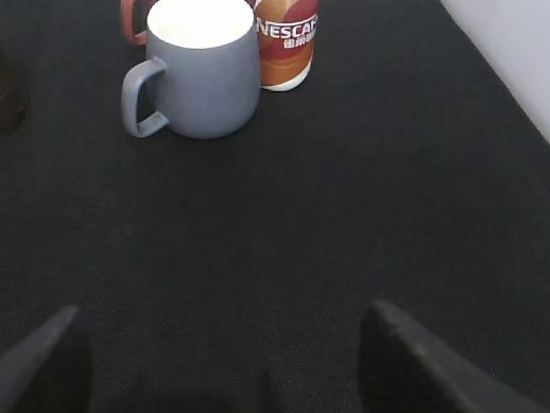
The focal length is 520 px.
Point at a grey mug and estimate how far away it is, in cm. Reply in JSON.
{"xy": [201, 74], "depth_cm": 34.5}
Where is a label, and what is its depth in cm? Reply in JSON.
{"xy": [286, 21], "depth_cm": 38.1}
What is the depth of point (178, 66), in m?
0.34
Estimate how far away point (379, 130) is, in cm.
38.9
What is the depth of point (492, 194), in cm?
35.1
